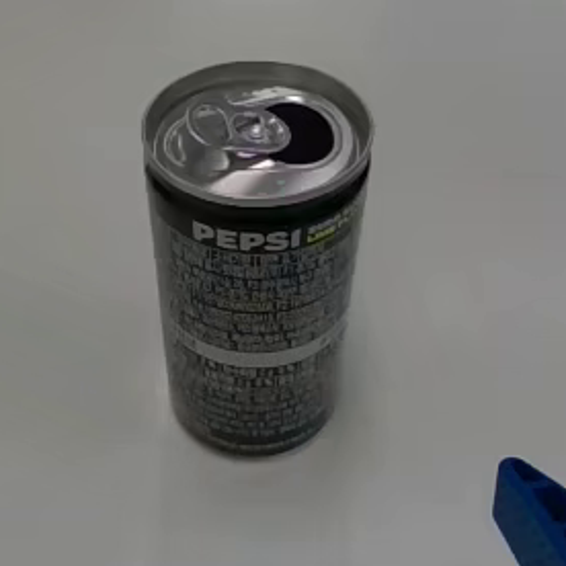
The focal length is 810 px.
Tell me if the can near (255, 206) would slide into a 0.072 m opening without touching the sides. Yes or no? yes
